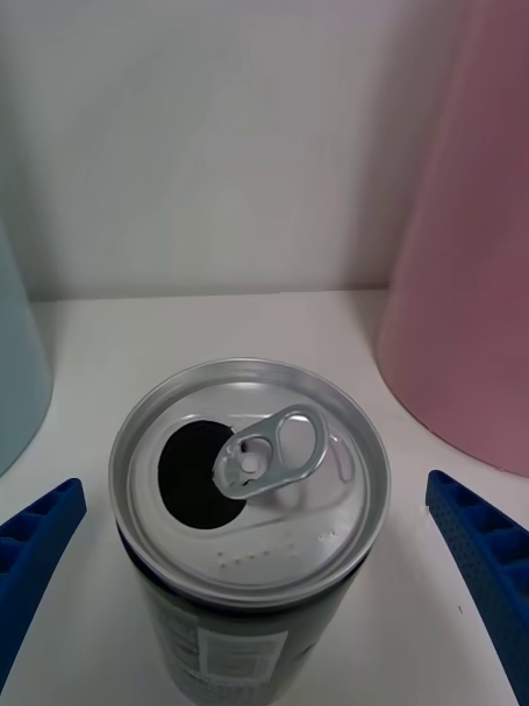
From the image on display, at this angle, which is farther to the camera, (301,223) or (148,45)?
(301,223)

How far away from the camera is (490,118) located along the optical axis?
14.9cm

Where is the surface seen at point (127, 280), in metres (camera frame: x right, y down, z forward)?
(-0.084, -0.044, 0.280)

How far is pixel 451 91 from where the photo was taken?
0.173 m

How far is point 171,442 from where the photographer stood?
0.089 m

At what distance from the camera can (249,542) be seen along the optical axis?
0.247ft

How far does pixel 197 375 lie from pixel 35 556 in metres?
0.059

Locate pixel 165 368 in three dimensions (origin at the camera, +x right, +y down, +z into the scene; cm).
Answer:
(-5.3, 0.8, 24.4)

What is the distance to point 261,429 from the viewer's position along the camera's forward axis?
0.091m

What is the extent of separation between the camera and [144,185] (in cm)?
24.1

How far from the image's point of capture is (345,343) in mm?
268

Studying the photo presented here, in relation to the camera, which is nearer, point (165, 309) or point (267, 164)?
point (267, 164)

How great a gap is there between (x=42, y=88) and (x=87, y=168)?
3.8 cm

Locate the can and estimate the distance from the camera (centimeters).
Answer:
(250, 497), 8.1 centimeters

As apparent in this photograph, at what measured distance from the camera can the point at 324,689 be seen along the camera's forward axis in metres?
0.143

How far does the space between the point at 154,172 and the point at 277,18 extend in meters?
0.090

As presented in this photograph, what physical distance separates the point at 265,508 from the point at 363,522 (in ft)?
0.057

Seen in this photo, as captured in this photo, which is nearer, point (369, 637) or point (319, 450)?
point (319, 450)
